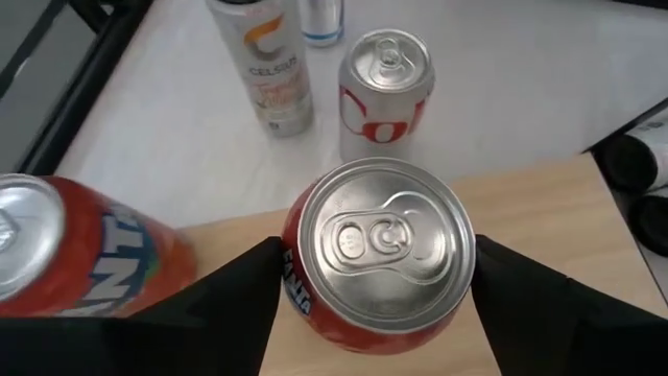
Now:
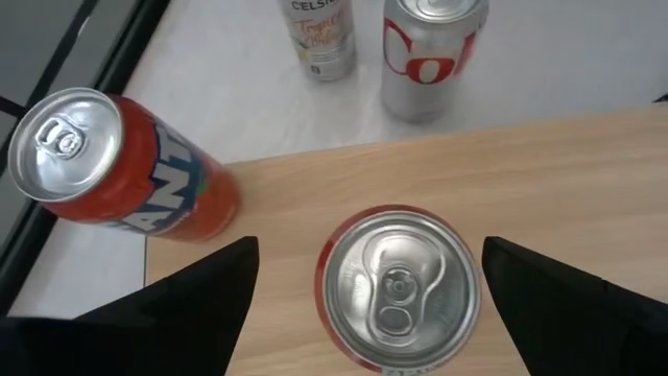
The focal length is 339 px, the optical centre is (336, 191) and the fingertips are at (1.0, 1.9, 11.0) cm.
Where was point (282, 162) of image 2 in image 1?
[238, 224]
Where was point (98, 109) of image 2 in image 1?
[35, 196]
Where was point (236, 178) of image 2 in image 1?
[192, 242]
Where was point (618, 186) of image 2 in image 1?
[559, 233]
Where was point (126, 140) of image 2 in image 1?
[68, 232]
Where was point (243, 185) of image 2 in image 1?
[199, 251]
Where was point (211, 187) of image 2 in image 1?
[163, 264]
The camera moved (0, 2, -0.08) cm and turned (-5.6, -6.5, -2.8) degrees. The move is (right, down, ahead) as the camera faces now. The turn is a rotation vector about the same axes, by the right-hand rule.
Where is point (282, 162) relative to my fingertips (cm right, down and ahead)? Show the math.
Match in image 1: (238, 224)
Lens distortion: small
With the camera's turn undone = (238, 224) rotated by (5.6, 6.5, 2.8) degrees = (278, 187)
Disparity in y = 187 - 162 = 25 px
Pixels from centre = 187 - 191 = -4 px
Depth = (focal length · move down - pixels from centre · move ahead) / disparity = (339 · 2 - (-4) · (-0.08)) / 25 = (678 - 0.32) / 25 = 677.68 / 25 = 27.1 cm
Right of the camera = (x - centre x) · depth / focal length = (282 - 336) · 27.1 / 339 = -4.3 cm
Down from the camera = (y - centre y) · depth / focal length = (162 - 191) · 27.1 / 339 = -2.3 cm
From the fingertips = (right, down, depth) - fingertips = (-4.3, -2.3, 27.1) - (1.0, 1.9, 11.0) = (-5.3, -4.2, 16.1) cm
Is that point where the fingertips would close? no
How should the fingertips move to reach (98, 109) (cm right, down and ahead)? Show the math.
Match in image 1: (35, 196)
Lens distortion: small
With the camera's turn undone = (35, 196) rotated by (5.6, 6.5, 2.8) degrees = (97, 151)
Disparity in y = 151 - 109 = 42 px
Pixels from centre = 151 - 191 = -40 px
Depth = (focal length · move down - pixels from centre · move ahead) / disparity = (339 · 2 - (-40) · (-0.08)) / 42 = (678 - 3.2) / 42 = 674.8 / 42 = 16.1 cm
Right of the camera ≈ -11.5 cm
Down from the camera ≈ -4.0 cm
From the fingertips = (right, down, depth) - fingertips = (-11.5, -4.0, 16.1) - (1.0, 1.9, 11.0) = (-12.5, -5.9, 5.1) cm
Is that point where the fingertips would close? no
